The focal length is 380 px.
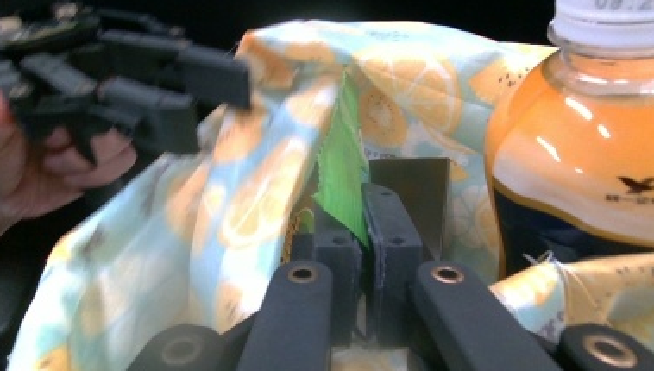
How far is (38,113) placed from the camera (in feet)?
0.452

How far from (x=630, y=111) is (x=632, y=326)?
4.4 centimetres

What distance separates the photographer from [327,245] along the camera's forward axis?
0.079m

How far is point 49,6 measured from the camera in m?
0.185

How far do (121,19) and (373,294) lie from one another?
0.204 meters

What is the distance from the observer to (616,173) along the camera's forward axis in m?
0.079

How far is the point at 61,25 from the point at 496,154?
204mm

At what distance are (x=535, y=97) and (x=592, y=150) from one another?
2.0 cm

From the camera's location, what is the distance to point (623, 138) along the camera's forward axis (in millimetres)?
79

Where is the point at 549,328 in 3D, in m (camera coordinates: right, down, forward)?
(0.043, 0.028, 0.073)

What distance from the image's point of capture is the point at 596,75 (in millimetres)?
82

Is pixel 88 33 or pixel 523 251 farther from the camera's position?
pixel 88 33

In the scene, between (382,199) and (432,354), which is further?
(382,199)

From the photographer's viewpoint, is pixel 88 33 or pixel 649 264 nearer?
pixel 649 264

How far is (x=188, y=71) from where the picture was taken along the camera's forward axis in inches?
7.11

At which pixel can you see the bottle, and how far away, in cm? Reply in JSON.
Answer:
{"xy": [591, 157], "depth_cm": 8.1}

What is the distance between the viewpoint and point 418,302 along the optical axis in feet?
0.230

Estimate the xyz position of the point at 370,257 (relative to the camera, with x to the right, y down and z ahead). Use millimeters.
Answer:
(10, 16, 85)
